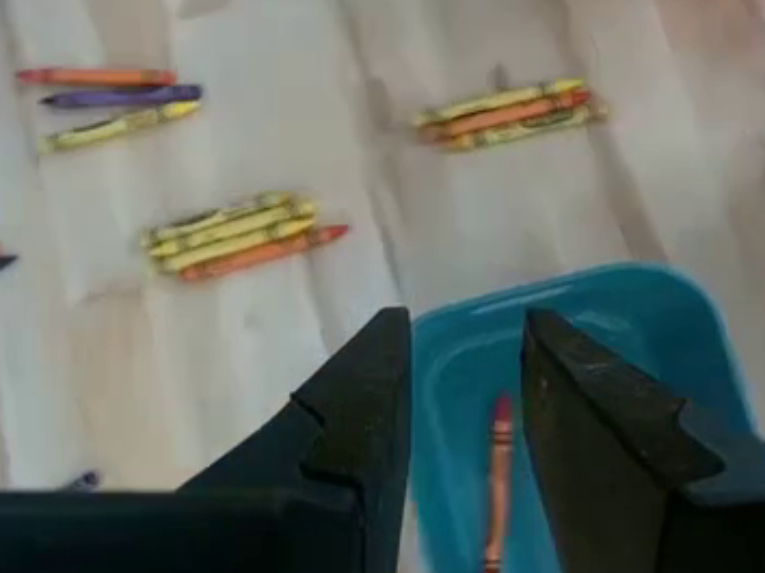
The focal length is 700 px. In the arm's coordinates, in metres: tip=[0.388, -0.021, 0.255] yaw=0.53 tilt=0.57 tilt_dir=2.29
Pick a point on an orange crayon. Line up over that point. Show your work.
Orange crayon: at (498, 491)
Spot straight below the gripper: (493, 365)
Error right in the picture ~ 0.001 m
Error up in the picture ~ -0.061 m
Picture right, in the arm's axes = (cos(yaw), sin(yaw)) = (cos(0.53), sin(0.53)) = (0.863, 0.506)
Picture up, in the arm's axes = (-sin(yaw), cos(yaw)) = (-0.506, 0.863)
Move = error right * picture right + error up * picture up = 0.001 * (0.863, 0.506) + (-0.061) * (-0.506, 0.863) = (0.032, -0.052) m
Goal = tip + move = (0.388, -0.021) + (0.032, -0.052) = (0.420, -0.073) m
Length of the move = sqrt(0.032**2 + (-0.052)**2) = 0.061 m
Lined up to begin with (within 0.02 m)? 0.061 >= 0.02, so no
